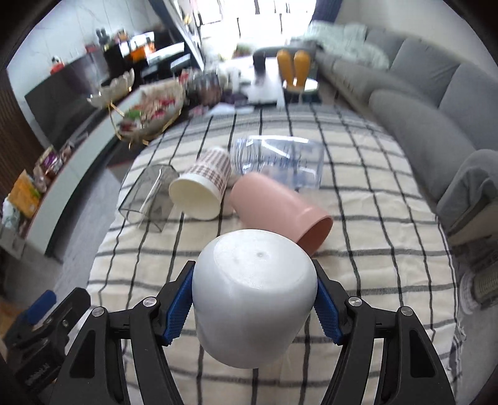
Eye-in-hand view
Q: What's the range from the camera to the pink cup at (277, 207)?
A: ~0.18 m
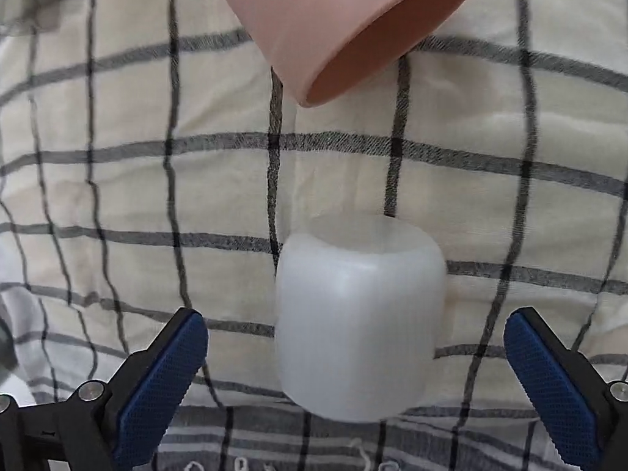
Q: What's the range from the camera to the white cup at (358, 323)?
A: ~0.12 m
